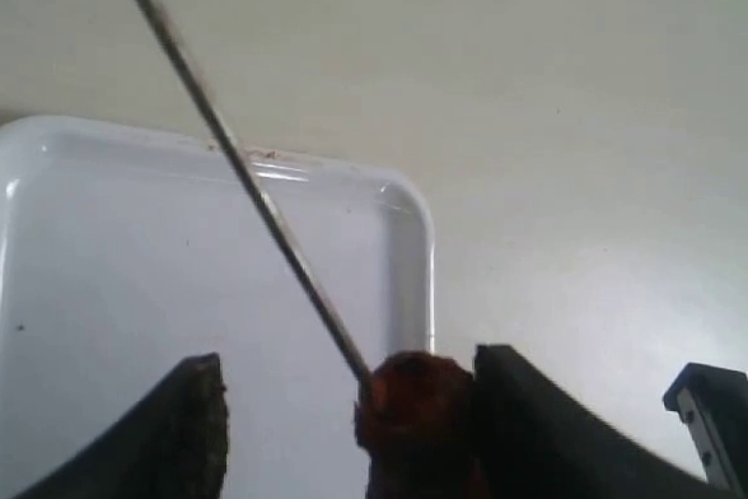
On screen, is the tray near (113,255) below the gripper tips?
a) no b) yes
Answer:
a
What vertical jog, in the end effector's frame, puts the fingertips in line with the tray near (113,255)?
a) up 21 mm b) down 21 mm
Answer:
b
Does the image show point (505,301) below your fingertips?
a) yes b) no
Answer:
b
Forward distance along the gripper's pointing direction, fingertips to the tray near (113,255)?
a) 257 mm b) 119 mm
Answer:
b
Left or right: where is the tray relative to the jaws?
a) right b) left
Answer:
b
